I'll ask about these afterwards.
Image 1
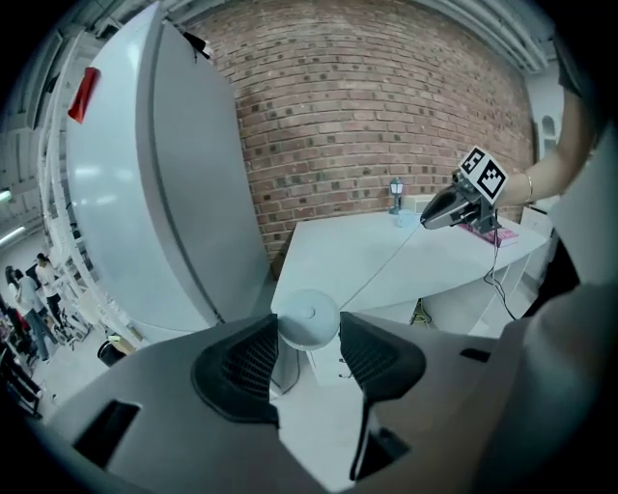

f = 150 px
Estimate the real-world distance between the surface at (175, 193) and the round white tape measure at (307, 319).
34.3 cm
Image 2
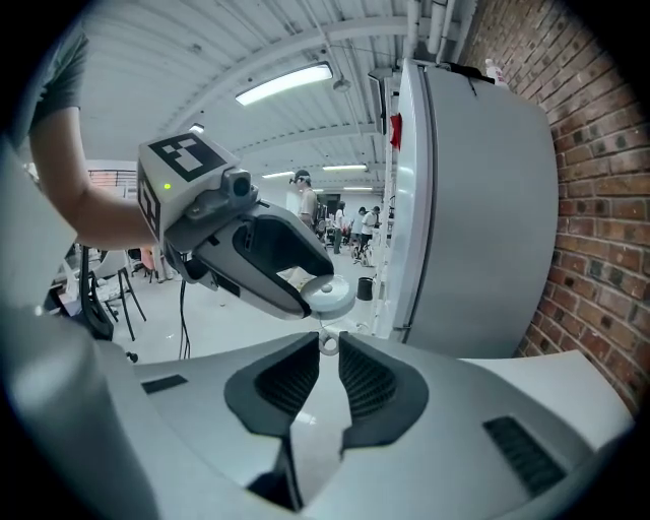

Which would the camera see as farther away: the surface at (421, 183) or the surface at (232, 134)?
the surface at (232, 134)
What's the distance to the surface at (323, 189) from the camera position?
477.3 cm
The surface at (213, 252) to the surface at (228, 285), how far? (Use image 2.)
2.8 cm
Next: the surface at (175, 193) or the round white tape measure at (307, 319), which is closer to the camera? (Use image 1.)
the round white tape measure at (307, 319)
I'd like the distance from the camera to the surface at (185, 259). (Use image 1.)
25.3 cm
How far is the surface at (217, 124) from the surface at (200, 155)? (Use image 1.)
19.1 cm
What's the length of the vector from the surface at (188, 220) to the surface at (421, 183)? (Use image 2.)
43.1 cm
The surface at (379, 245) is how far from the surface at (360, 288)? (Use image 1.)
20.5 cm
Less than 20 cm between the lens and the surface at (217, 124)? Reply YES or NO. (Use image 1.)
NO
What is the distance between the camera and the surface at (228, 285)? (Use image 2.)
10.7 cm
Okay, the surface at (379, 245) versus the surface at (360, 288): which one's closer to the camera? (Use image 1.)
the surface at (360, 288)
